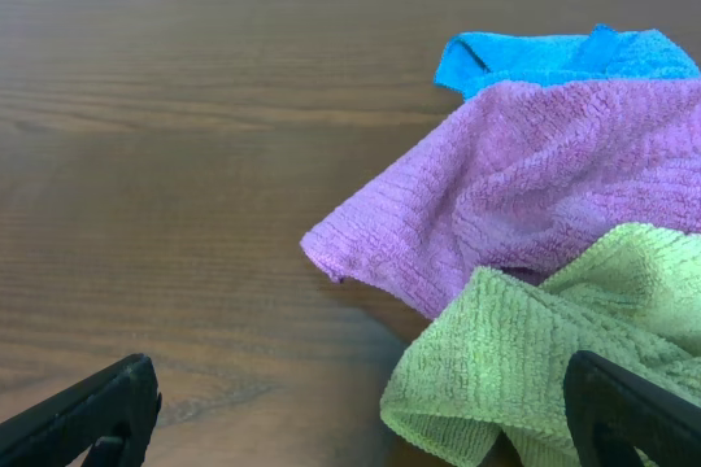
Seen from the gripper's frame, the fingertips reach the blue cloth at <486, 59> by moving 9.3 centimeters to the right, 5.9 centimeters up and 25.4 centimeters forward.
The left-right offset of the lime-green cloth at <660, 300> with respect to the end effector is 11.7 centimeters to the right.
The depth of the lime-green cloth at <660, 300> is 16.1 centimeters.
